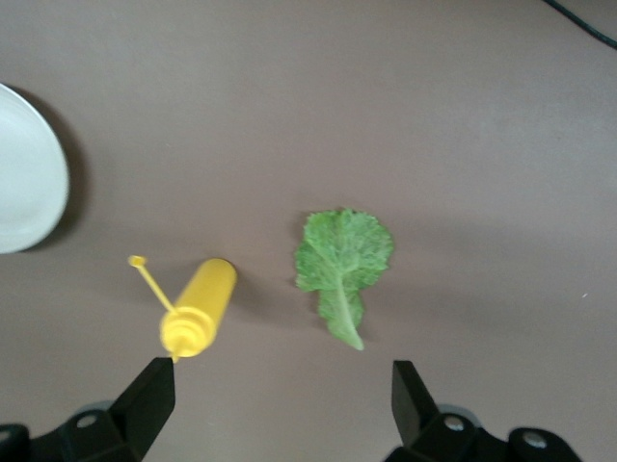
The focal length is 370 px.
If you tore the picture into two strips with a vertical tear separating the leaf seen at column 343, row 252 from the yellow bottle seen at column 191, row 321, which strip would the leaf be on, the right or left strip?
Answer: Right
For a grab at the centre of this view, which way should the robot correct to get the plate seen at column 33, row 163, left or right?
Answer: Left
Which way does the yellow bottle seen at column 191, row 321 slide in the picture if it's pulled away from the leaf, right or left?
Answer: Left
